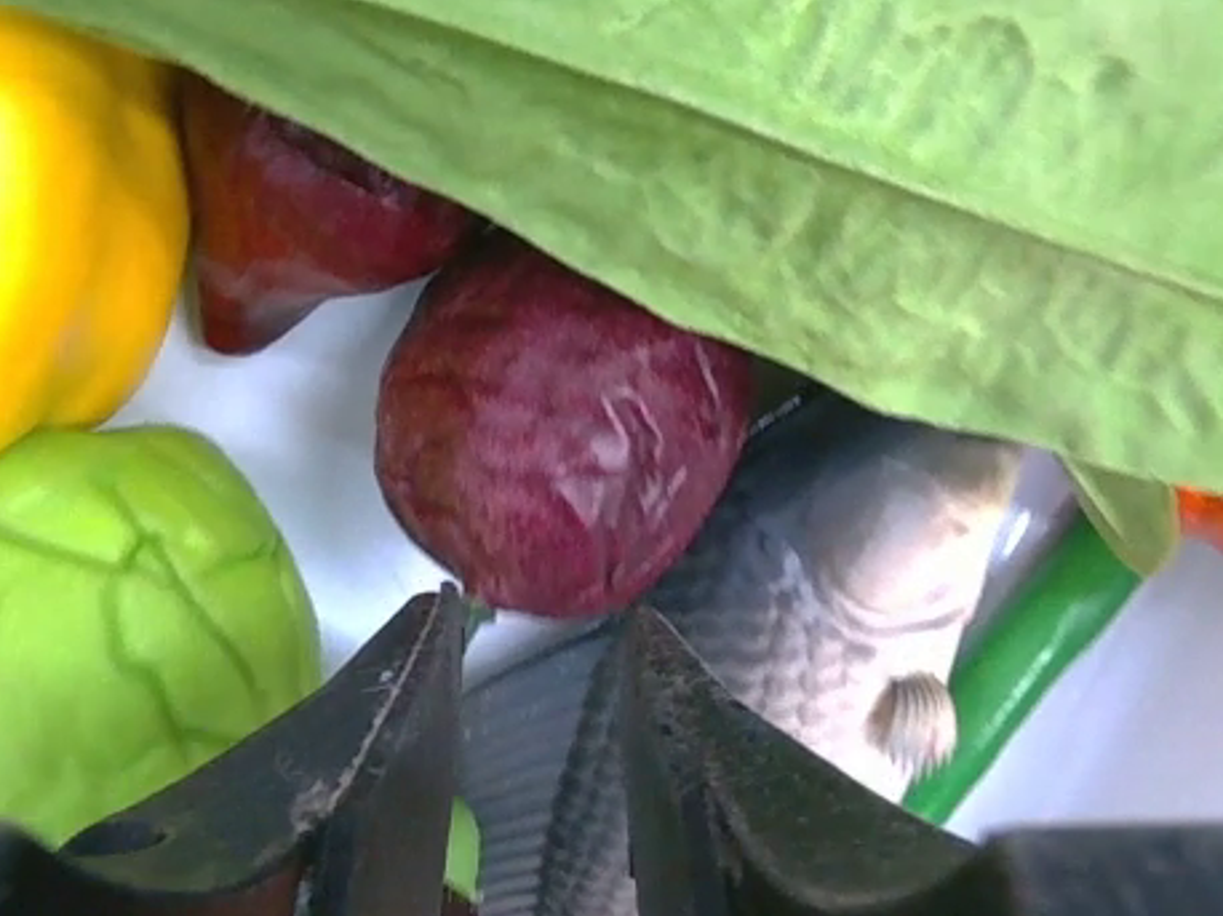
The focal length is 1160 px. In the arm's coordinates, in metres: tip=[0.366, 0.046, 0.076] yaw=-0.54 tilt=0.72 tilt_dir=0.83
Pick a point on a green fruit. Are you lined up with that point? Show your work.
Green fruit: at (78, 628)
Going straight down, the gripper lands at: (525, 613)
Gap right in the picture ≈ -0.056 m
Gap up in the picture ≈ 0.002 m
Picture right, in the arm's axes = (cos(yaw), sin(yaw)) = (cos(-0.54), sin(-0.54)) = (0.858, -0.514)
Picture up, in the arm's axes = (-sin(yaw), cos(yaw)) = (0.514, 0.858)
Move = gap right * picture right + gap up * picture up = -0.056 * (0.858, -0.514) + 0.002 * (0.514, 0.858) = (-0.047, 0.030) m
Goal = tip + move = (0.366, 0.046) + (-0.047, 0.030) = (0.319, 0.076) m
Length of the move = sqrt((-0.047)^2 + 0.030^2) = 0.056 m
Lined up (within 0.02 m)? 0.056 >= 0.02, so no
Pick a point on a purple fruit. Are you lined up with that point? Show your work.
Purple fruit: at (559, 409)
Going straight down, the gripper lands at: (525, 613)
Gap right in the picture ≈ 0.003 m
Gap up in the picture ≈ 0.028 m
Picture right, in the arm's axes = (cos(yaw), sin(yaw)) = (cos(-0.54), sin(-0.54)) = (0.858, -0.514)
Picture up, in the arm's axes = (-sin(yaw), cos(yaw)) = (0.514, 0.858)
Move = gap right * picture right + gap up * picture up = 0.003 * (0.858, -0.514) + 0.028 * (0.514, 0.858) = (0.017, 0.022) m
Goal = tip + move = (0.366, 0.046) + (0.017, 0.022) = (0.383, 0.068) m
Length of the move = sqrt(0.017^2 + 0.022^2) = 0.028 m
Lined up (within 0.02 m)? 0.028 >= 0.02, so no
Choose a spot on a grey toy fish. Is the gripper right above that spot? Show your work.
Grey toy fish: at (818, 594)
Going straight down, the gripper lands at: (525, 613)
Gap right in the picture ≈ 0.047 m
Gap up in the picture ≈ -0.003 m
Picture right, in the arm's axes = (cos(yaw), sin(yaw)) = (cos(-0.54), sin(-0.54)) = (0.858, -0.514)
Picture up, in the arm's axes = (-sin(yaw), cos(yaw)) = (0.514, 0.858)
Move = gap right * picture right + gap up * picture up = 0.047 * (0.858, -0.514) + (-0.003) * (0.514, 0.858) = (0.039, -0.027) m
Goal = tip + move = (0.366, 0.046) + (0.039, -0.027) = (0.405, 0.019) m
Length of the move = sqrt(0.039^2 + (-0.027)^2) = 0.047 m
Lined up (within 0.02 m)? 0.047 >= 0.02, so no
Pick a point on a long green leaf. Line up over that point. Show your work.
Long green leaf: at (922, 116)
Going straight down, the gripper lands at: (525, 613)
Gap right in the picture ≈ 0.039 m
Gap up in the picture ≈ 0.062 m
Picture right, in the arm's axes = (cos(yaw), sin(yaw)) = (cos(-0.54), sin(-0.54)) = (0.858, -0.514)
Picture up, in the arm's axes = (-sin(yaw), cos(yaw)) = (0.514, 0.858)
Move = gap right * picture right + gap up * picture up = 0.039 * (0.858, -0.514) + 0.062 * (0.514, 0.858) = (0.065, 0.033) m
Goal = tip + move = (0.366, 0.046) + (0.065, 0.033) = (0.431, 0.079) m
Length of the move = sqrt(0.065^2 + 0.033^2) = 0.073 m
Lined up to begin with (within 0.02 m)? 0.073 >= 0.02, so no
